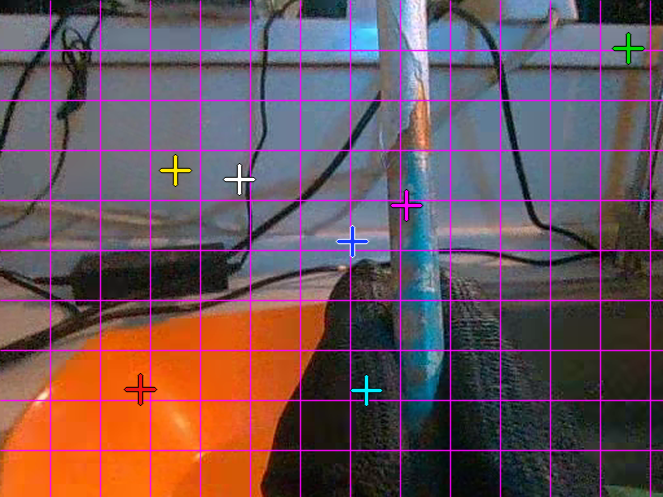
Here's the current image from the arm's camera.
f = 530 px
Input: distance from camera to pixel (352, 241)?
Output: Estimated at 52.7 cm.
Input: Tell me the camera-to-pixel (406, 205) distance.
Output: Roughly 8.0 cm.
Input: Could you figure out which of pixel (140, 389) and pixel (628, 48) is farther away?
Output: pixel (628, 48)
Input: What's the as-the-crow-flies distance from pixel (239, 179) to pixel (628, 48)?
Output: Around 37.3 cm, point to point.
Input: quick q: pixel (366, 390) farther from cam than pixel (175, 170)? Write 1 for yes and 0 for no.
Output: 0
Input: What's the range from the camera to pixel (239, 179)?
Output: I'd estimate 49.9 cm.
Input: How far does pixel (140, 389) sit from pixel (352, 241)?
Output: Around 29.6 cm.
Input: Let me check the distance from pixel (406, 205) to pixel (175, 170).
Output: I get 44.5 cm.
